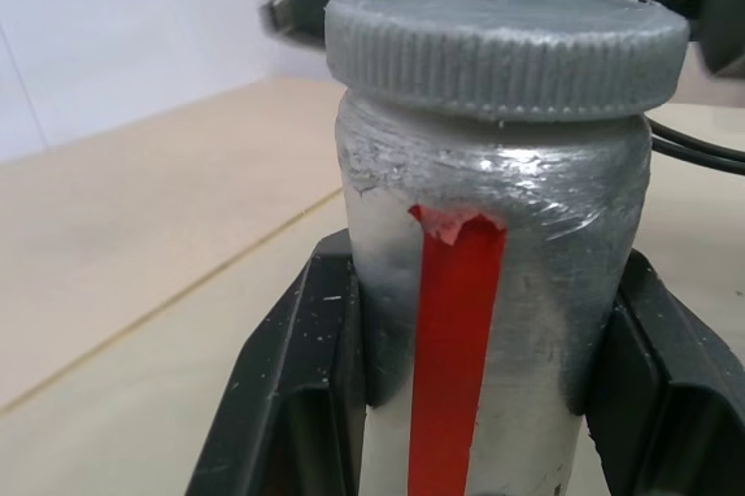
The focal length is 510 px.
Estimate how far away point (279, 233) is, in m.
0.36
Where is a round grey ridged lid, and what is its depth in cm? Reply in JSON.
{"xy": [512, 55], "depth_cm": 5.2}
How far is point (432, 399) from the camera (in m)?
0.07
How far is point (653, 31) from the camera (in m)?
0.06
